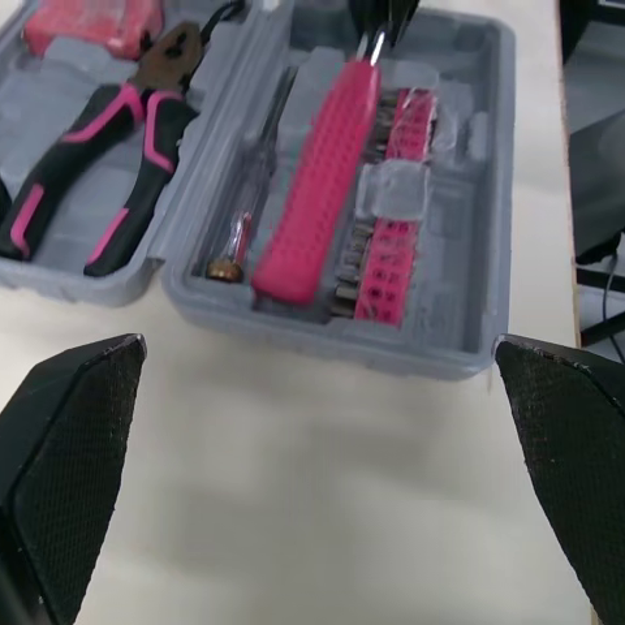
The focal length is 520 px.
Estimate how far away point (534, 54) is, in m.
0.273
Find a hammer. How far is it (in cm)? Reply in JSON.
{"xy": [324, 182], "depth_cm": 19.3}
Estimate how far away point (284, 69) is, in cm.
24.9
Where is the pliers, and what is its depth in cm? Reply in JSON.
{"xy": [162, 141], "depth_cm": 21.7}
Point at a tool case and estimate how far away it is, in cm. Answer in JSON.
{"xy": [488, 155], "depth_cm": 21.6}
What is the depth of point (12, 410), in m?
0.067
